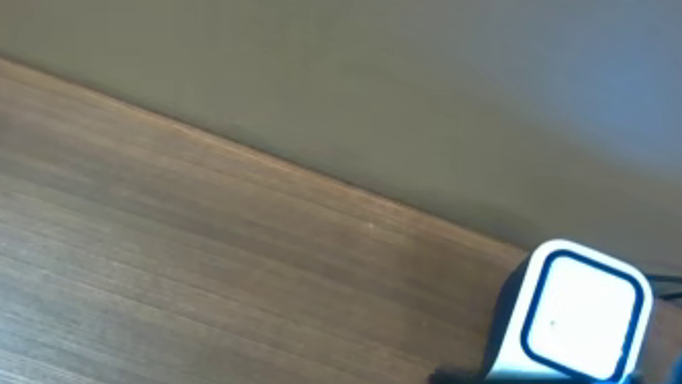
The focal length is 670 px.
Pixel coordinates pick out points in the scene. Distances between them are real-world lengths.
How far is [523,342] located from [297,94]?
0.835ft

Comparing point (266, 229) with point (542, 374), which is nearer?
point (542, 374)

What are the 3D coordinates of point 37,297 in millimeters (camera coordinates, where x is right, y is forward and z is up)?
(-233, 479, -81)

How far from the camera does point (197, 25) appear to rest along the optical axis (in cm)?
51.8

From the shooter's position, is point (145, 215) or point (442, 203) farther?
point (442, 203)

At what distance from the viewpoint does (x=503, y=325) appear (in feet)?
1.66

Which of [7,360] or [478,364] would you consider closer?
[7,360]

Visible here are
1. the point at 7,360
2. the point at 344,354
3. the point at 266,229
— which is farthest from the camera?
the point at 266,229

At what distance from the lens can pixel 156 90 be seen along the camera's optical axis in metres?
0.59

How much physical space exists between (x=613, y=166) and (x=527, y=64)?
11.1cm

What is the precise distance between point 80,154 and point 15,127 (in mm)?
67

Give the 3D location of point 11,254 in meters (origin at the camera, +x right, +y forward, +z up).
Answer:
(-0.261, 0.493, -0.049)

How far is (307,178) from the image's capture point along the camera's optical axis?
1.968 feet

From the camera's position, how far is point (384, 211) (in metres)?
0.60

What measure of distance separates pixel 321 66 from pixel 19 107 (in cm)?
28.2

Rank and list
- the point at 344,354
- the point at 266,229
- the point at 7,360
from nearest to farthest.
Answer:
the point at 7,360 → the point at 344,354 → the point at 266,229

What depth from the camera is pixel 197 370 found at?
478 mm

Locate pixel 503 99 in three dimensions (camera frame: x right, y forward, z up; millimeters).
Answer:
(113, 499, 66)

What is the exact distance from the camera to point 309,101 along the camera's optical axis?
0.55 m

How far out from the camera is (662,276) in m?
0.59

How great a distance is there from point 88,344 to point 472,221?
1.123 ft

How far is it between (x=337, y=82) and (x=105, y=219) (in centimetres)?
22.0

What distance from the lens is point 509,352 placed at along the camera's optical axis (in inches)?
18.79
